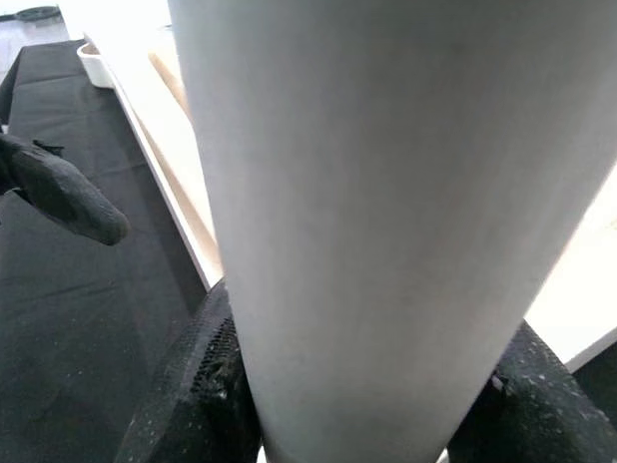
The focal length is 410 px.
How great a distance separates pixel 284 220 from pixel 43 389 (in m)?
0.306

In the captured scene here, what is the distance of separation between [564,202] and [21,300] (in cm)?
38.7

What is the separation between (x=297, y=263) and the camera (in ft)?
0.165

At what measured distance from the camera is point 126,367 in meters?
0.285

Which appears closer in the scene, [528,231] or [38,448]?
[528,231]

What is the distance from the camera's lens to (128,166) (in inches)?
18.22

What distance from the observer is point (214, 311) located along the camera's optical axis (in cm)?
7.1

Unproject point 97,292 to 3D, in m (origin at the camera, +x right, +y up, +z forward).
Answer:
(-0.171, -0.050, 0.328)

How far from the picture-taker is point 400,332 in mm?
53

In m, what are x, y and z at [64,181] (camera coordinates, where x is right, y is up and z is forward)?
(-0.112, 0.023, 0.186)

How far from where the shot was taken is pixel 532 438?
57mm

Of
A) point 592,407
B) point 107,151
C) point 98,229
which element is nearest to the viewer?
point 592,407

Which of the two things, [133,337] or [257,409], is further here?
[133,337]

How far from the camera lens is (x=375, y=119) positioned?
0.127 ft

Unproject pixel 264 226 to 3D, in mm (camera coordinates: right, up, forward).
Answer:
(-5, 1, 50)

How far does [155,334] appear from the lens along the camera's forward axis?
304 mm

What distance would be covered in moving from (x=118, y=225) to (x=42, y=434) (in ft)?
0.522

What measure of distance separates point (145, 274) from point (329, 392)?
1.049 ft

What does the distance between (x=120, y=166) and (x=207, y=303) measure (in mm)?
443

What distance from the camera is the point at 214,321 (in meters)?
0.069

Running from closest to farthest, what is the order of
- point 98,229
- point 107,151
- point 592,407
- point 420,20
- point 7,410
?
point 420,20, point 592,407, point 98,229, point 7,410, point 107,151

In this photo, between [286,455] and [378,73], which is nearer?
[378,73]

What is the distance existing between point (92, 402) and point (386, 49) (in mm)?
304
